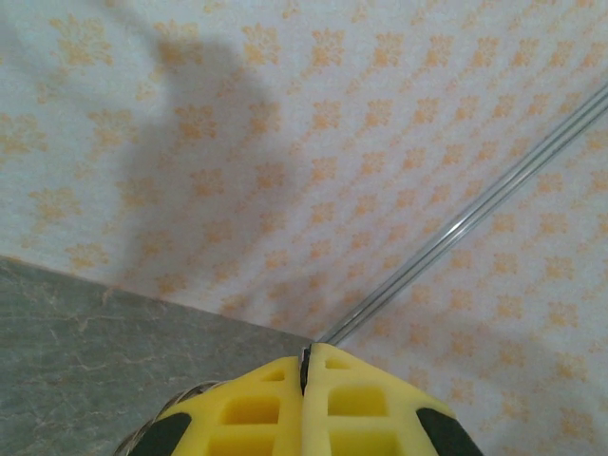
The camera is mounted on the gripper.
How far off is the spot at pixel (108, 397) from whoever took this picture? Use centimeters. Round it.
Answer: 43 cm
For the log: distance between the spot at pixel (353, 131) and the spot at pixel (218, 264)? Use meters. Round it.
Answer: 0.32 m
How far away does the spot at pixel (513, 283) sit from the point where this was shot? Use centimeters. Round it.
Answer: 77 cm
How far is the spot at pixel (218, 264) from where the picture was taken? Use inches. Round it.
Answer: 26 in
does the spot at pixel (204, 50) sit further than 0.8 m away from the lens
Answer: no
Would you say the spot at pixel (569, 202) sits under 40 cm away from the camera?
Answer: no
